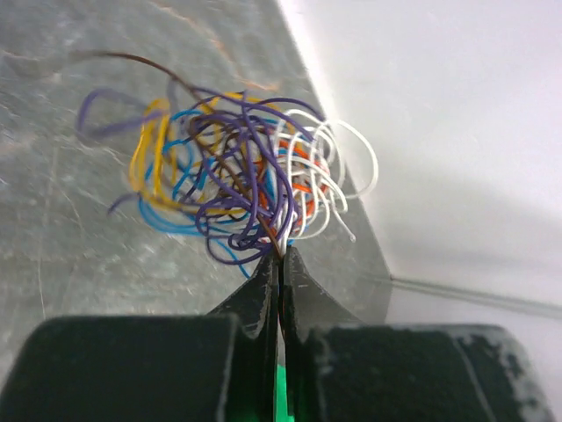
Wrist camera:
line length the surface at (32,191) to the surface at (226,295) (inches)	7.9
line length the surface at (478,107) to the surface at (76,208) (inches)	18.4
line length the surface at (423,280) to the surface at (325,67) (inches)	28.7
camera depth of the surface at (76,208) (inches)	8.4
